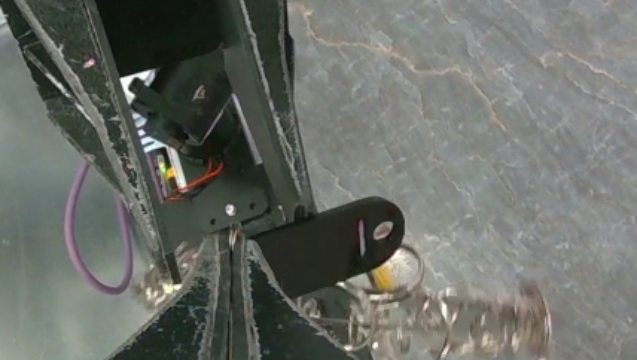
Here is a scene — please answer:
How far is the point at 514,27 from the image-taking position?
631 mm

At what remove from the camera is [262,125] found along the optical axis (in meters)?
0.160

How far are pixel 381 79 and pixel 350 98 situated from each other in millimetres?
35

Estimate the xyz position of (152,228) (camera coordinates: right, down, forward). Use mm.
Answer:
(-39, 11, 147)

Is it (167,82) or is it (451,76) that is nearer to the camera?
(167,82)

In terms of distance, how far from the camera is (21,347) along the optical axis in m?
0.591

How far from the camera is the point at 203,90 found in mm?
509

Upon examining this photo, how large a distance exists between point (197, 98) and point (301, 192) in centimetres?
37.0

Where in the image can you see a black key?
(337, 240)

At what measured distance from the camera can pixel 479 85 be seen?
0.616 m

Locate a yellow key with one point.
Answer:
(383,275)

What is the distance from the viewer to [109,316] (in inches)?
23.21

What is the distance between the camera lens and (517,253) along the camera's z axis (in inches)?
22.06

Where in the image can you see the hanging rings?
(445, 326)

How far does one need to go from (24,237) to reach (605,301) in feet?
1.764

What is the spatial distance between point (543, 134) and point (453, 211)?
4.17 inches

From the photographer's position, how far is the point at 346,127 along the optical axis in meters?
0.622

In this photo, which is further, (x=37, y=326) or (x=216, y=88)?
(x=37, y=326)

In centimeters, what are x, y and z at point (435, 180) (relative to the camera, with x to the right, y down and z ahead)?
(10.2, 0.1, 59.2)
